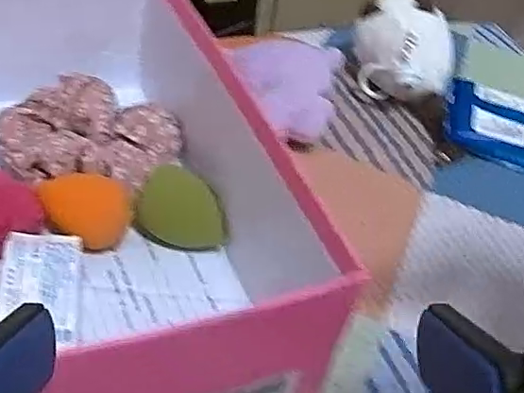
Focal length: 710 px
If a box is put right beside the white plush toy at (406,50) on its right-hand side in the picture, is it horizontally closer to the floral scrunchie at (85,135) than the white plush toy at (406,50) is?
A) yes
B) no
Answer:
B
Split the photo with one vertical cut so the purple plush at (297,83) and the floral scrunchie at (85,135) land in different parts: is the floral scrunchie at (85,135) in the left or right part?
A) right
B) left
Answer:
B
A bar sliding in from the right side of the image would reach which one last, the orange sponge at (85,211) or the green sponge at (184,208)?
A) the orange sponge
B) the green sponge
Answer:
A
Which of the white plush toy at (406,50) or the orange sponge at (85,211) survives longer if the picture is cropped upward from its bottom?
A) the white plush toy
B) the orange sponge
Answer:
A
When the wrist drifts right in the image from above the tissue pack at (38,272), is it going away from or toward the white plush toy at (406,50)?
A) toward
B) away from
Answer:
A
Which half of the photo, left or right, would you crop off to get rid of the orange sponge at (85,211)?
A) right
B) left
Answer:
B
